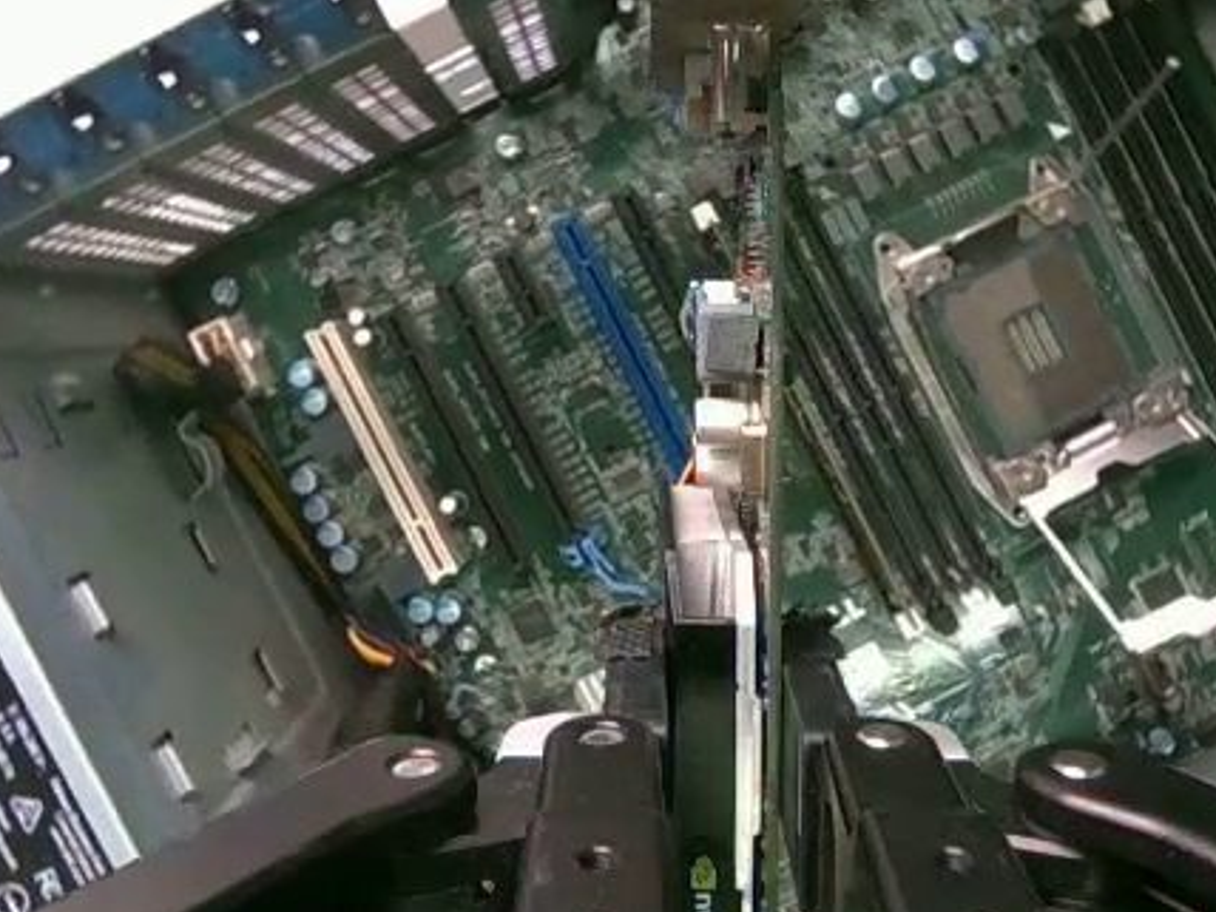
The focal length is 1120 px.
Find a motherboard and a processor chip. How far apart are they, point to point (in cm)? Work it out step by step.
Motherboard: pixel (1044, 268), depth: about 35.1 cm
Processor chip: pixel (1038, 342), depth: about 35.4 cm
Gap in the image plane: about 2.3 cm
Depth gap = 35.4 - 35.1 = 0.3 cm
Total distance = sqrt(gap in the image plane^2 + depth gap^2) = sqrt(2.3^2 + 0.3^2) = 2.3 cm
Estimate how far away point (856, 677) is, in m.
0.35
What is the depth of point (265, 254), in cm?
35.0
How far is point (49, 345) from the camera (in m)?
0.27
